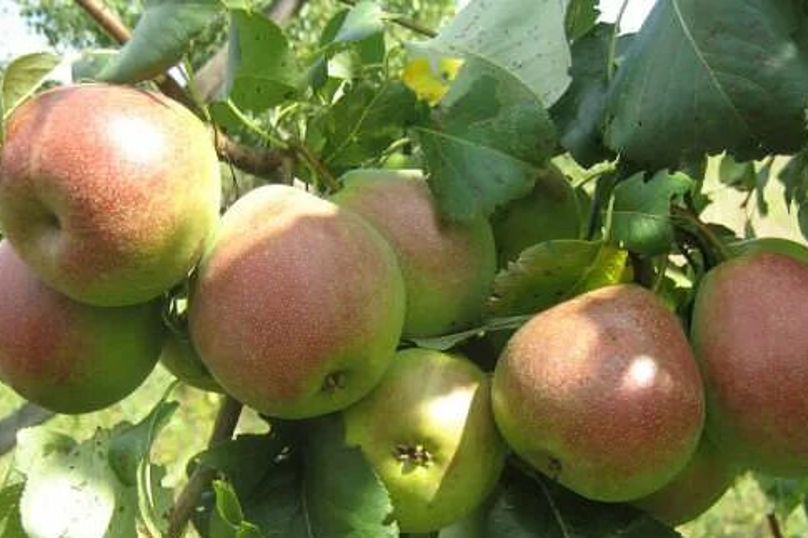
1. What depth would a depth sensor at the camera report for the pear cluster at [397, 292] (millimeters)? Tell me briefly.
Roughly 607mm from the viewpoint.
2. The green pear at [297, 303] is how far from the camera (millimeters)? Answer in a sentence.
The depth is 594mm.
3. At what distance from the camera does the spot at pixel [640, 139] appear (millimeters)? Tell me briefly.
About 622mm from the camera.
